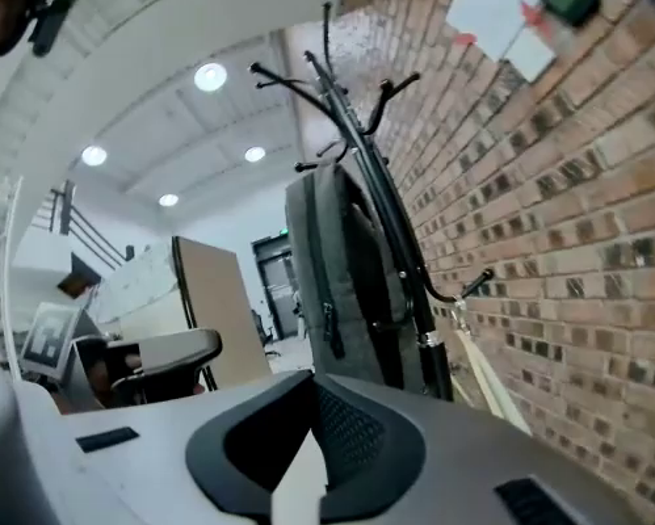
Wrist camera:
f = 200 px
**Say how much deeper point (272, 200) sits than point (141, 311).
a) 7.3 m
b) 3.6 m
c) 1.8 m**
b

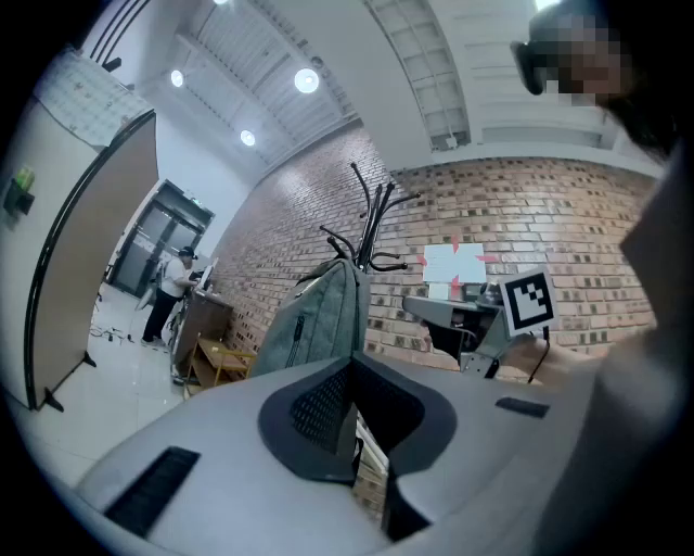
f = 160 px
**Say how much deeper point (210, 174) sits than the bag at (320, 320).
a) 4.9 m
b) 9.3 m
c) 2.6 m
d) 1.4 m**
c

